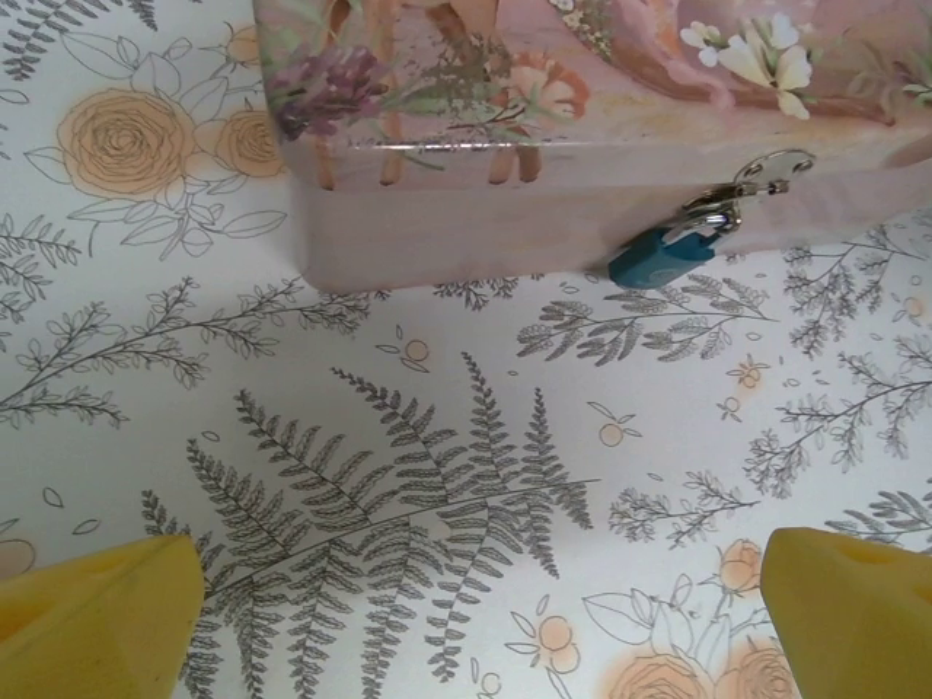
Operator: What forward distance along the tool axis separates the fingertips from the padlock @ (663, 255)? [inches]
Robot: Around 4 in.
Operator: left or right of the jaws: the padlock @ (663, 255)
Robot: Right.
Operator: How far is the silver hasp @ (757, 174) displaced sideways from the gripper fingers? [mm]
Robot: Right: 71 mm.
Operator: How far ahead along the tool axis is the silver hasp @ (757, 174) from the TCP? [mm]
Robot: Around 79 mm.
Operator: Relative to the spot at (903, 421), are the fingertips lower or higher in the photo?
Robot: Lower.
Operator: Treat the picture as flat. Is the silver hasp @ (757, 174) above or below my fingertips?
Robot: Above.
